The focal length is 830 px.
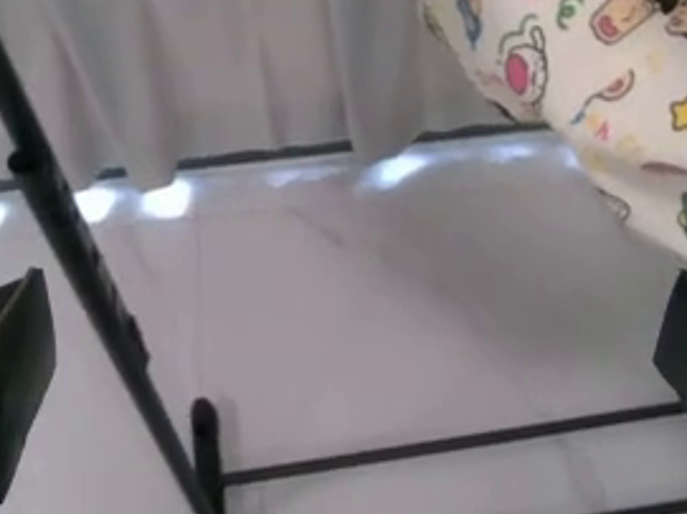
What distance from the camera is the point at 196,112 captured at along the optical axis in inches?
56.12

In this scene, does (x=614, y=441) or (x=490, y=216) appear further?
(x=490, y=216)

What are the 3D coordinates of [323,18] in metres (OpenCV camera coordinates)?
(-0.033, -0.367, 1.308)

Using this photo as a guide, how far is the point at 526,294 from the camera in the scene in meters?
1.33

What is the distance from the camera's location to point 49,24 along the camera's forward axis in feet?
4.03

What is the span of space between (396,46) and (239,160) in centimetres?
35.4

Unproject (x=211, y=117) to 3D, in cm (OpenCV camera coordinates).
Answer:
(-22.9, -23.9, 143.4)

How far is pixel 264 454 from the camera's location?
1173 mm

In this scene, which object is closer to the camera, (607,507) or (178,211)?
(607,507)

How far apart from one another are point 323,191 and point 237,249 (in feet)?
0.62

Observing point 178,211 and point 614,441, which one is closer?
point 614,441

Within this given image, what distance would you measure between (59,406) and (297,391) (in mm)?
367

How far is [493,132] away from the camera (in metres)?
1.52

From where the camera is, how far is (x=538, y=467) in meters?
1.16

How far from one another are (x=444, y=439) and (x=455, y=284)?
27.3 cm

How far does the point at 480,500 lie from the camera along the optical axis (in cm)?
112.6

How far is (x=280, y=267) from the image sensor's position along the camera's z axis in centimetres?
137.0

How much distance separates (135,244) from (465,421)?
0.63 m

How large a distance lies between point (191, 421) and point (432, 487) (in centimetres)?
36.0

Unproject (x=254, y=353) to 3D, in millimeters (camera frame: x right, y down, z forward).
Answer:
(-139, 153, 1275)

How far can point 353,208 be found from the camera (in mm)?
1438
